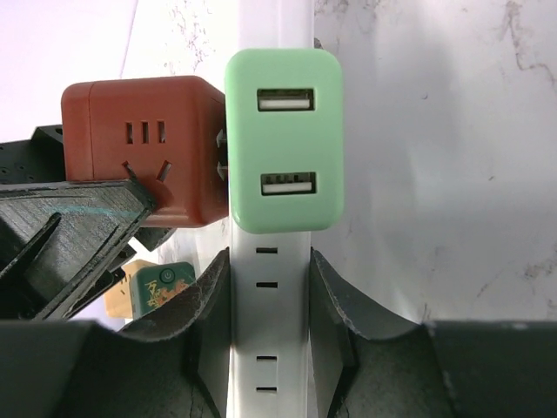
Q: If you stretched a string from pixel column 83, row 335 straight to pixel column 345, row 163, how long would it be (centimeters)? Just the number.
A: 14.0
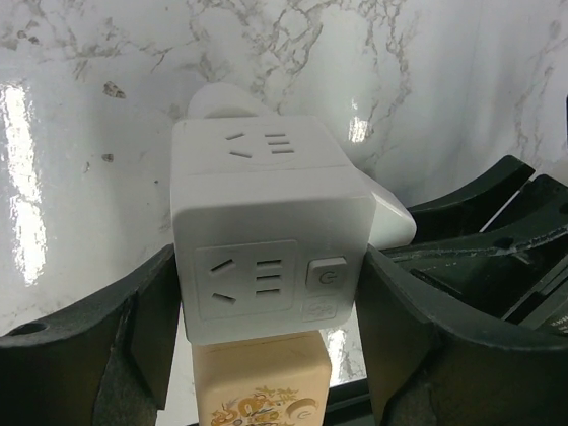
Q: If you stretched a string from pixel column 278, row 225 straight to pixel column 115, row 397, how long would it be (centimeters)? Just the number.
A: 5.7
